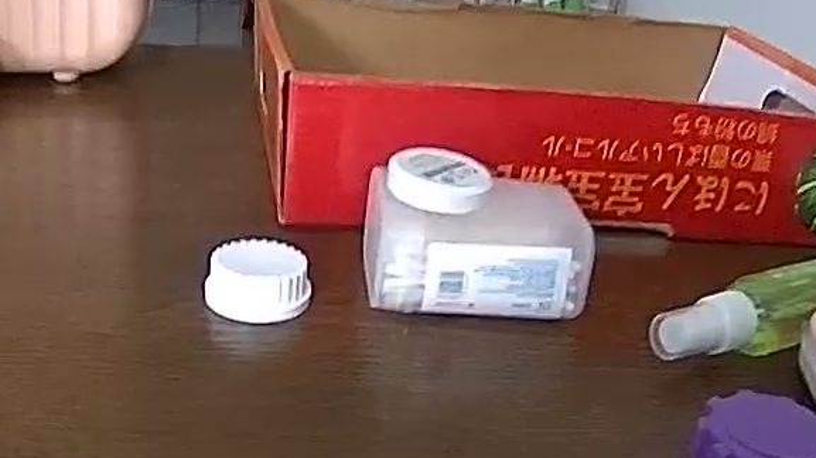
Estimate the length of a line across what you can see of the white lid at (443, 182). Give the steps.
True size ≈ 3.9 cm
Opposite edges: (387, 164), (485, 197)
Size in the image = √((485 − 387)² + (197 − 164)²) = 103 px
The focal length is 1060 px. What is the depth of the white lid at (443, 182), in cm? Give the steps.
Depth = focal length × true size ÷ size in the image = 1060 × 3.9 ÷ 103 = 40.1 cm
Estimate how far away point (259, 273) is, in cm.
39.5
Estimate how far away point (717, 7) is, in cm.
172.1
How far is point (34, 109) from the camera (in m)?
0.614
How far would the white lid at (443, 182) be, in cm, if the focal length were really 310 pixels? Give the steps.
Depth = focal length × true size ÷ size in the image = 310 × 3.9 ÷ 103 = 11.7 cm
